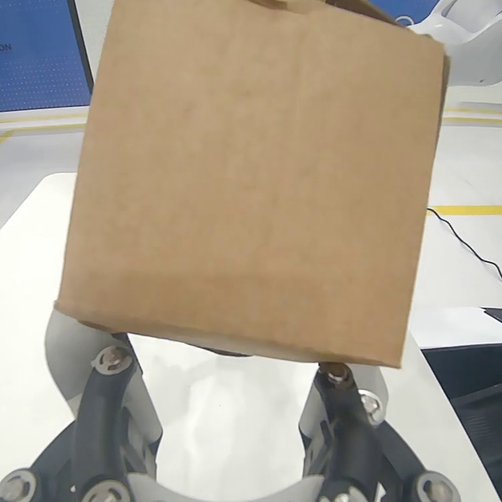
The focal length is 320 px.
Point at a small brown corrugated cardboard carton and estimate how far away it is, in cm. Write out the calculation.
Pixel: (264, 120)
Edge pixels: (88, 117), (430, 172)
Size in the image = √((430 - 88)² + (172 - 117)²) = 346 px
Actual size ≈ 8.8 cm
Depth = focal length × actual size / size in the image = 320 × 8.8 / 346 = 8.1 cm
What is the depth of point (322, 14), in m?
0.077
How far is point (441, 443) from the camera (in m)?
0.289
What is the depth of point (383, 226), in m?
0.079
